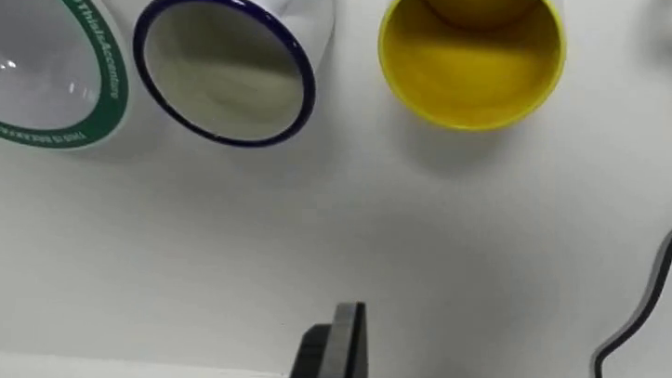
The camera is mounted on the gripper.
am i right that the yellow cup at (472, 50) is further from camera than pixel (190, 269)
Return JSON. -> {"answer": false}
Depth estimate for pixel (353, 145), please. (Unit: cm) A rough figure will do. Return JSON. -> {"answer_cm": 46}
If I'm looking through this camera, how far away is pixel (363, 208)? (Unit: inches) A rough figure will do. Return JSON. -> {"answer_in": 20}
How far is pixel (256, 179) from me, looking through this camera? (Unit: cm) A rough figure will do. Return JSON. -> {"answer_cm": 50}
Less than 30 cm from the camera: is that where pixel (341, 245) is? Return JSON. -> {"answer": false}
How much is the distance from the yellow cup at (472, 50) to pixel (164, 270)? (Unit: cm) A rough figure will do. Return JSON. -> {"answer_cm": 38}
